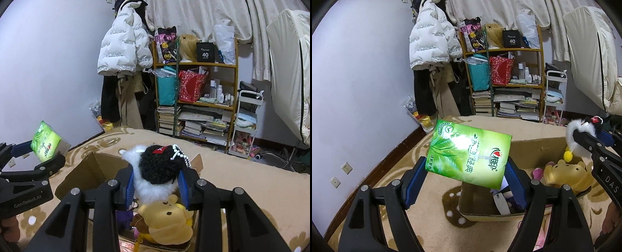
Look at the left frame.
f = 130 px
The white puffer jacket located at (122, 46) is at a depth of 78 cm.
Comparing point (181, 175) with point (197, 35), the object at greater depth is point (197, 35).
The distance between the camera and point (210, 111) comes out to 103 cm.
